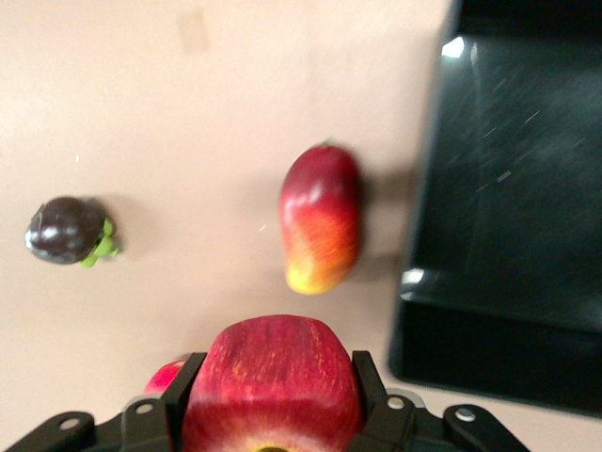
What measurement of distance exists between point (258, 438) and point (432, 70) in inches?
10.44

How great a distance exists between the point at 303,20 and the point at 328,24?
0.065ft

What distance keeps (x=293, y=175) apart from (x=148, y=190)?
0.515ft

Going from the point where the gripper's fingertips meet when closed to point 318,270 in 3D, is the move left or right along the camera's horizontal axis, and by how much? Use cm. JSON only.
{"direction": "right", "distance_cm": 2.1}

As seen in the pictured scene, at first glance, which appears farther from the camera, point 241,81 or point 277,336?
point 241,81

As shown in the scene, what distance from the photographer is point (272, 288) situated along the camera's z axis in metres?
0.346

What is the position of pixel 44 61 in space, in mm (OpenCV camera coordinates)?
(-229, -149, 319)

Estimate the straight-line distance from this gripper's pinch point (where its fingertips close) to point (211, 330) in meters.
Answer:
0.230

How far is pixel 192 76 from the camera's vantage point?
30.0cm

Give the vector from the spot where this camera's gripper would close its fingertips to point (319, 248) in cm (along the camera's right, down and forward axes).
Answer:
(2.2, -4.9, 10.2)

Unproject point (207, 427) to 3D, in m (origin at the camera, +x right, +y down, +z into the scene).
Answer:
(-0.028, 0.058, 0.106)

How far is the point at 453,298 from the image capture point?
12.38 inches

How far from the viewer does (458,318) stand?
0.302m

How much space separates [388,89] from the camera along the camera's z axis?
0.910ft

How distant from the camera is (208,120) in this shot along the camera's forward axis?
0.309 metres

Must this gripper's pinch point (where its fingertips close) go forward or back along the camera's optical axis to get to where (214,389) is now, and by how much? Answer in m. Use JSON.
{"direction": "back", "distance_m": 0.053}

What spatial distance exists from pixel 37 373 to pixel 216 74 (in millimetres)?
421

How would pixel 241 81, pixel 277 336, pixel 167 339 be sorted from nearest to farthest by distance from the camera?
pixel 277 336
pixel 241 81
pixel 167 339

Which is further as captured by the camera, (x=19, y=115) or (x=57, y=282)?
(x=57, y=282)

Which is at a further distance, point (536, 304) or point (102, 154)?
point (102, 154)

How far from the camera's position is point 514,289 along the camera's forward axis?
303 millimetres

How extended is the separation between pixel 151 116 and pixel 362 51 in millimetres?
185

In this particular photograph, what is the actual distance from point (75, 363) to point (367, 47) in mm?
458

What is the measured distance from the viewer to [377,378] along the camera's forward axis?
131 millimetres

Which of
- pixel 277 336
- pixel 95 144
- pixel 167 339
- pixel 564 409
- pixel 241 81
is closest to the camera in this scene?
pixel 277 336

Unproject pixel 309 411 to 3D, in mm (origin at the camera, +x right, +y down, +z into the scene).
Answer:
(2, 53, 106)

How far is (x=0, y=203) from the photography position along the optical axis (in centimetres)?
37.4
